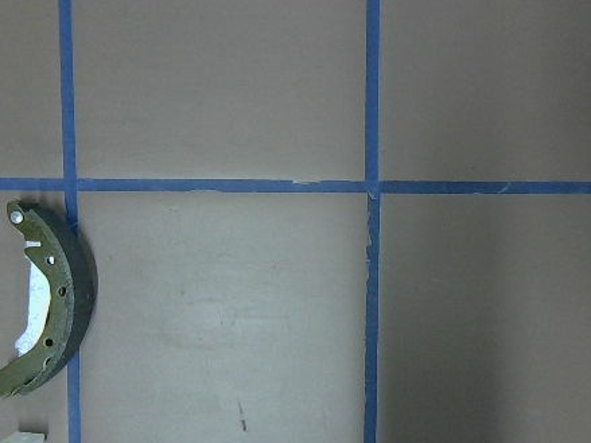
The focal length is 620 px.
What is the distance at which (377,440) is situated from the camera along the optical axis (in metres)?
0.497

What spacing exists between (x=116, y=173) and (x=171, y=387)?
17.7cm

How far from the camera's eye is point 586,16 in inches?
18.51

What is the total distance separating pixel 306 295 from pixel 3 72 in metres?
0.295

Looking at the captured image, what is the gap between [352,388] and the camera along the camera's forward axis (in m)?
0.497

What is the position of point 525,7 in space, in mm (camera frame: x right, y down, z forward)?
(176, -164, 473)

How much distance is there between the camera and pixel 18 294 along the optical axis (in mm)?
516

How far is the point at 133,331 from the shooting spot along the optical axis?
1.672 feet

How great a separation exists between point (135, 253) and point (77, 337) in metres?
0.079

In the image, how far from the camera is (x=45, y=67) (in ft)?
1.660

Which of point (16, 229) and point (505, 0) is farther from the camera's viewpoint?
point (16, 229)

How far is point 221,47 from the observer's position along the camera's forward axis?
49.4cm

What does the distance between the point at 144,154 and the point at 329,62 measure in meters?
0.161

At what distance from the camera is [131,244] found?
1.663 feet

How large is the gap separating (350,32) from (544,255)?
231 mm

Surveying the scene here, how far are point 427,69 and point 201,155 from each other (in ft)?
0.619

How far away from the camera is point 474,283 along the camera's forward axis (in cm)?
48.6

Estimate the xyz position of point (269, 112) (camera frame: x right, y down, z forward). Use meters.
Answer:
(-0.020, -0.085, 0.493)

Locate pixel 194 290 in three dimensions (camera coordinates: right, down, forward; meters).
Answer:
(-0.080, 0.055, 0.504)

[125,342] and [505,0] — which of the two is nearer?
[505,0]
